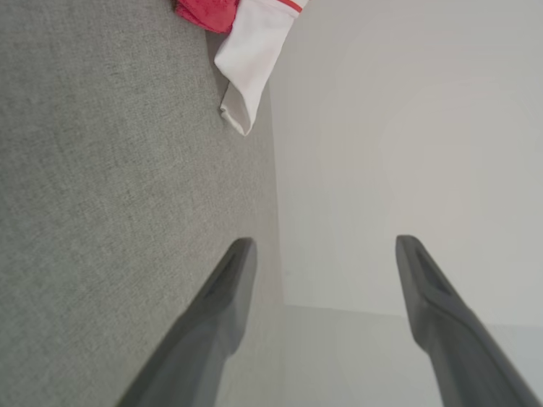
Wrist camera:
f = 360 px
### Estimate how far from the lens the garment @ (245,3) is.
Around 20.9 cm

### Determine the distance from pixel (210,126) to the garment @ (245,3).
Around 8.0 cm

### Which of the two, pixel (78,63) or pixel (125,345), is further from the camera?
Pixel (125,345)

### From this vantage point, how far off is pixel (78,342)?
Around 16.5 cm

